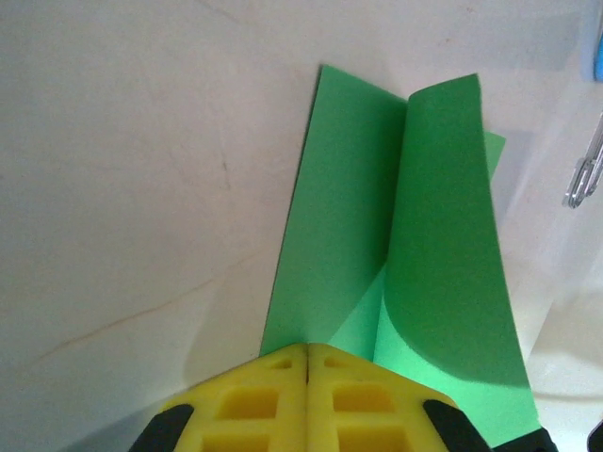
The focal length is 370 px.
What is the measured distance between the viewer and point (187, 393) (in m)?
0.068

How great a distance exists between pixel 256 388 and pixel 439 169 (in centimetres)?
5.9

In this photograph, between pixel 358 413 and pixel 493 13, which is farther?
pixel 493 13

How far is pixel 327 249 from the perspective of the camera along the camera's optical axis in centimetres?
8.7

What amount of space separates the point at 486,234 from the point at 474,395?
42 mm

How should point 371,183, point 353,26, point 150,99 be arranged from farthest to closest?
point 371,183, point 353,26, point 150,99

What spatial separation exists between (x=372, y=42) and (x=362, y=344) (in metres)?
0.085

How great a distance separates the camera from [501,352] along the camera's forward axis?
8.3cm

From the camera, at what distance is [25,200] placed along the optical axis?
0.041 metres

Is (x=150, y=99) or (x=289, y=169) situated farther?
(x=289, y=169)

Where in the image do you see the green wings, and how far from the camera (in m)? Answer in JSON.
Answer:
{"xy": [348, 217], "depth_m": 0.089}

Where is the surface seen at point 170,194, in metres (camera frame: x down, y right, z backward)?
(-0.004, -0.019, -0.053)

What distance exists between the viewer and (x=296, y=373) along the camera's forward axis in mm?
74

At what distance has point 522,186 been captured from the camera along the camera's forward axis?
199 millimetres

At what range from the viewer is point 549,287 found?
45.2 cm

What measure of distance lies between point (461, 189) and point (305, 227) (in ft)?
0.113

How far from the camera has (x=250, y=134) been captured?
0.197 feet

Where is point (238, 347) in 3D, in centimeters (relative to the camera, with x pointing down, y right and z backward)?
(2.5, -1.3, -7.5)
